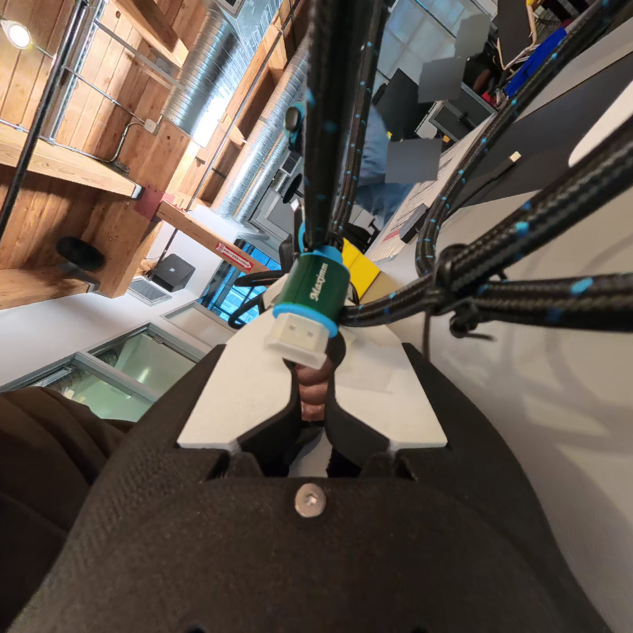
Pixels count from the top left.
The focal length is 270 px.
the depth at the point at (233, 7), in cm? About 184.2 cm
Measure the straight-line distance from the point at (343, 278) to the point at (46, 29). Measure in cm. About 302.6 cm
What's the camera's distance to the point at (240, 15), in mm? About 1878 mm
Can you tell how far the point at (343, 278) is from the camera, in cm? About 9.0 cm
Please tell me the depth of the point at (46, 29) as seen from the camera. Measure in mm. About 1721 mm
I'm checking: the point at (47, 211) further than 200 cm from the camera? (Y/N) Y
